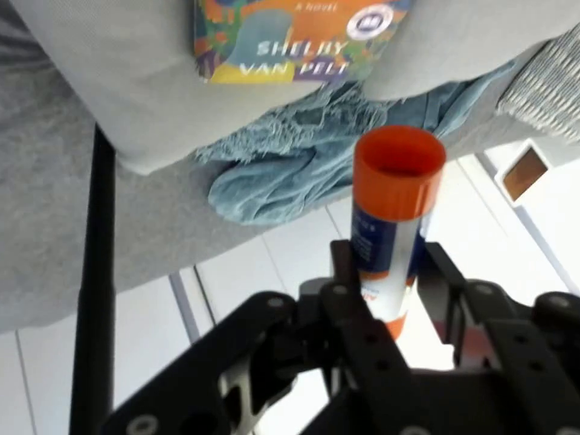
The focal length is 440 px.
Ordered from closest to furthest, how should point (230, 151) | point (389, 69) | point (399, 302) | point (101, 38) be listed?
point (399, 302) < point (101, 38) < point (389, 69) < point (230, 151)

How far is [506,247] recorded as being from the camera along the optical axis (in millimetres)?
2142

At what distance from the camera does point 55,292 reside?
107.8 centimetres

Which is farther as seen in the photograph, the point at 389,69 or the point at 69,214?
the point at 69,214

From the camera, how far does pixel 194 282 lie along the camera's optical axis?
2.213 metres

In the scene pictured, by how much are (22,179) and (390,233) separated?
0.704m

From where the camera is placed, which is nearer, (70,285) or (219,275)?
(70,285)

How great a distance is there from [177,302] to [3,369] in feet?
2.797

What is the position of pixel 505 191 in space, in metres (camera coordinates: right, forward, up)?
(0.894, 1.801, 0.106)

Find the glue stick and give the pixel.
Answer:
[394,174]

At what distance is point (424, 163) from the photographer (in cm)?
13.2

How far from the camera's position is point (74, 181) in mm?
737

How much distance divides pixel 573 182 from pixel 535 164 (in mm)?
551

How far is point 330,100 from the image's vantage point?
24.43 inches

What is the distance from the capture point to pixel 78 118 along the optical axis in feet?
2.031

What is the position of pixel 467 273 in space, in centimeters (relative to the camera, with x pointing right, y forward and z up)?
(86.6, 212.2, -27.5)

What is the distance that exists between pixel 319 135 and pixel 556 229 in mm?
1873

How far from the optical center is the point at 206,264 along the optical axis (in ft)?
7.355
